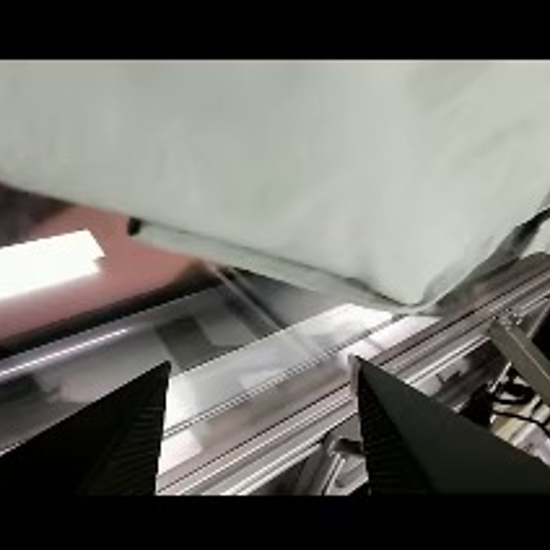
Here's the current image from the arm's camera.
What's the camera's distance to the spot at pixel x=504, y=395? Answer in metres.
0.737 meters

What's the camera's distance to the spot at pixel x=377, y=188? Answer in metres.
0.293 meters

What's the camera's distance to the spot at pixel x=310, y=232? Answer in metres.
0.269 meters

What's the camera's distance to the spot at pixel x=219, y=245? Answer in metres.
0.234 meters

What's the camera's distance to the spot at pixel x=439, y=185? Answer in metres.
0.336 meters

What's the camera's distance to the spot at pixel x=247, y=473? Answer in metres.
0.386 meters

